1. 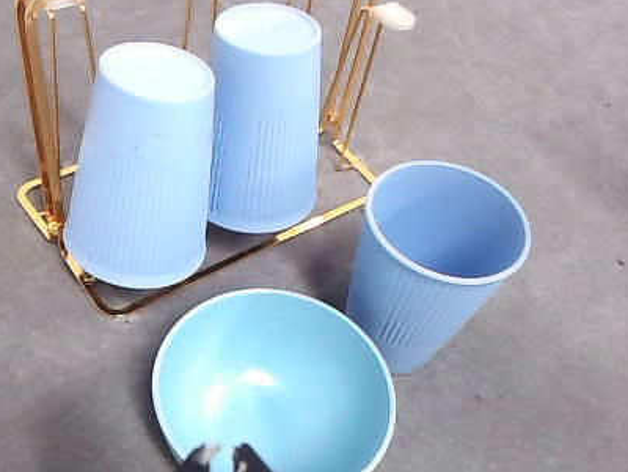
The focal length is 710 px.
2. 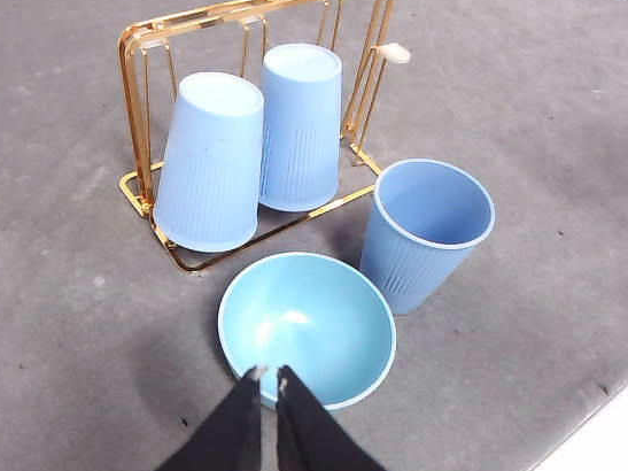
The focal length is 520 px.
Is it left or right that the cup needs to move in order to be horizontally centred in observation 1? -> Right
